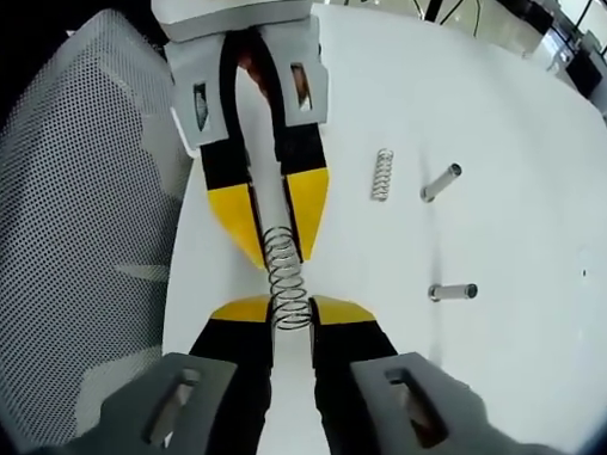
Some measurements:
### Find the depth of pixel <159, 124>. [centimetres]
approximately 20.7 centimetres

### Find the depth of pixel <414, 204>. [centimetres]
approximately 23.5 centimetres

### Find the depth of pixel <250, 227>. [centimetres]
approximately 12.0 centimetres

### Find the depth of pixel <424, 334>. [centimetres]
approximately 19.9 centimetres

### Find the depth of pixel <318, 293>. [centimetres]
approximately 20.8 centimetres

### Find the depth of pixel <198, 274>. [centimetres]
approximately 20.8 centimetres

